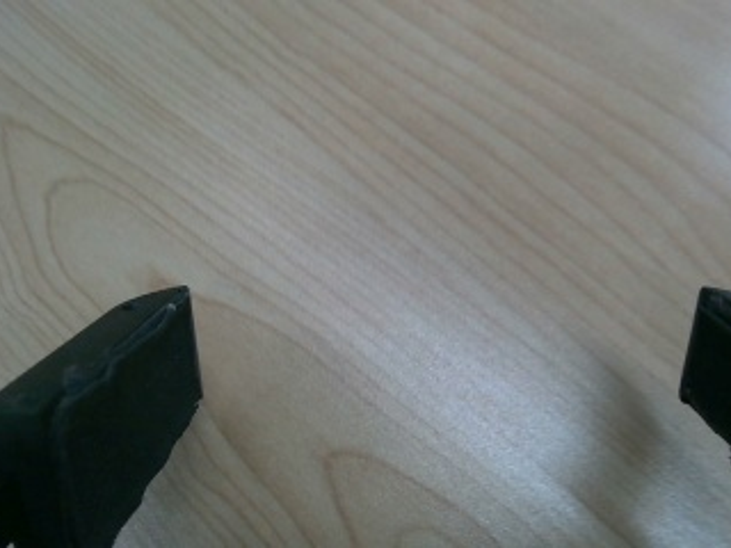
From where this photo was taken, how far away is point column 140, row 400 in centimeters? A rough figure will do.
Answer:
about 7 cm
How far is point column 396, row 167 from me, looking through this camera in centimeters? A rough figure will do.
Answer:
about 13 cm
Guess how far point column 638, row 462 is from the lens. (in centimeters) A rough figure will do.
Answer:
about 10 cm
